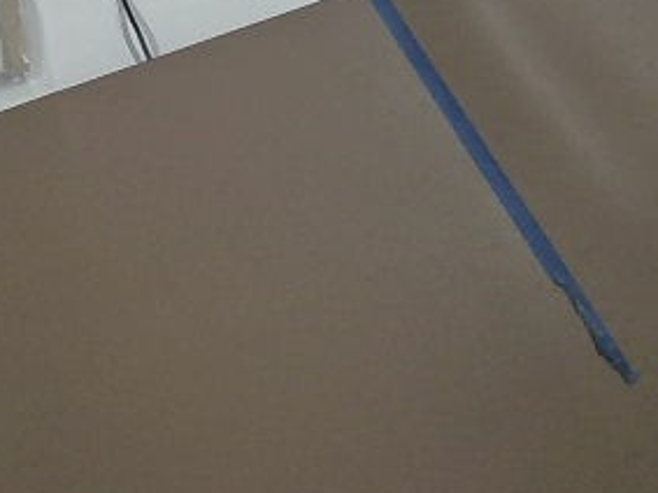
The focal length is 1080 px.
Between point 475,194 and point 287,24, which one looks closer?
point 475,194

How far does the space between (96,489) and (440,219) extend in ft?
0.69

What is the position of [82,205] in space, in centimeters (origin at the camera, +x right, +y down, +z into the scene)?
(-12.5, -2.0, 54.0)

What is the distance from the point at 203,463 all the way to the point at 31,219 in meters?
0.15

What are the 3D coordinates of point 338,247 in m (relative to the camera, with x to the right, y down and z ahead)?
(0.004, 0.000, 0.539)

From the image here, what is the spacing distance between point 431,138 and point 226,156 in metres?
0.11

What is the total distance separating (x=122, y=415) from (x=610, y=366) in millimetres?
223

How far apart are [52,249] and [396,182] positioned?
0.18m

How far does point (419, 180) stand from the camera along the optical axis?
560mm

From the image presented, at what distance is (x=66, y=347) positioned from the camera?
50.5 cm

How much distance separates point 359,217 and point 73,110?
163mm

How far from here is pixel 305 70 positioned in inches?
23.09

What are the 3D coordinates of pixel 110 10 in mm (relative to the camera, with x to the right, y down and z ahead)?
(-150, -164, 730)

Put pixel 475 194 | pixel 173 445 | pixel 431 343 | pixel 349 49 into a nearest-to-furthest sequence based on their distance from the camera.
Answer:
pixel 173 445 < pixel 431 343 < pixel 475 194 < pixel 349 49

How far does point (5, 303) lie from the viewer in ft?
1.68

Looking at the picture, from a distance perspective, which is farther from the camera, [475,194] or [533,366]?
[475,194]

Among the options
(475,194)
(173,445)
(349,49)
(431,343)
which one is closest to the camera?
(173,445)

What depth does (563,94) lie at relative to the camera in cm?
58.9

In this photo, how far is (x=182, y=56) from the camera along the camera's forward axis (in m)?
0.59

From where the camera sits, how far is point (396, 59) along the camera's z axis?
1.947 ft

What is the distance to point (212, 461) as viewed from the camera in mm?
486

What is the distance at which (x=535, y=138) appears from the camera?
57.6cm

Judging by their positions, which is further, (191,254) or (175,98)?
(175,98)
